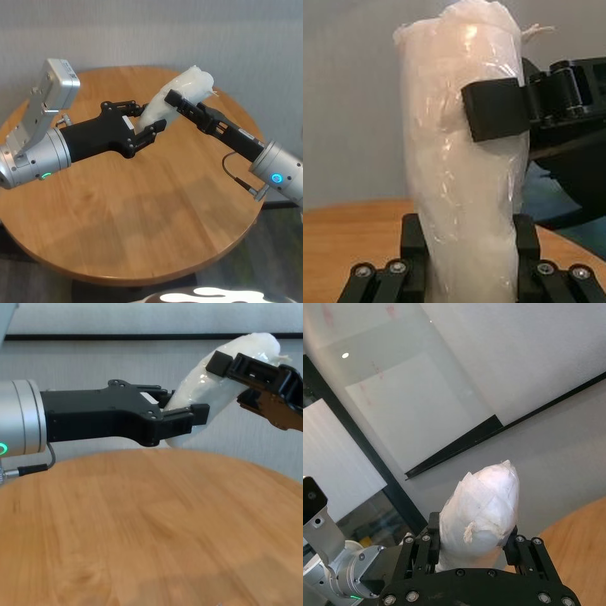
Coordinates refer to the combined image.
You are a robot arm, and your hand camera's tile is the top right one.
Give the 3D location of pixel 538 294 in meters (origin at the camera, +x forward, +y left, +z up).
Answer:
(0.143, -0.022, -0.037)

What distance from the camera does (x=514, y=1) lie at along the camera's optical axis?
1.234 meters

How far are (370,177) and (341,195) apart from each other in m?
0.092

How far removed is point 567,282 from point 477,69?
64 millimetres

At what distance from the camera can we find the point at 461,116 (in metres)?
0.150

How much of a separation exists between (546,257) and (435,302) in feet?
1.103

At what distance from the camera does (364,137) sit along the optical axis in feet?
3.045

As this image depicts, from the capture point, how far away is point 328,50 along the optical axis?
803mm

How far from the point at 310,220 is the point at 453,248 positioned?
1.491ft

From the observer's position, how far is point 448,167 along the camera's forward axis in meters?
0.149

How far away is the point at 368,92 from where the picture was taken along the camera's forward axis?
920mm

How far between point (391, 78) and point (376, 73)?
6.2 centimetres

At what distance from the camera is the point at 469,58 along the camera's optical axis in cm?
15.3

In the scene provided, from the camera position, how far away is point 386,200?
580 millimetres

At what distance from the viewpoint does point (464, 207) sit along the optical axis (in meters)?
0.149

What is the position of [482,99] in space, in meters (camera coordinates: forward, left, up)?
(0.147, -0.008, 0.015)

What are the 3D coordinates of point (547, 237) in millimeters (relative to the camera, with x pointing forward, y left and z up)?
(494, -85, -78)
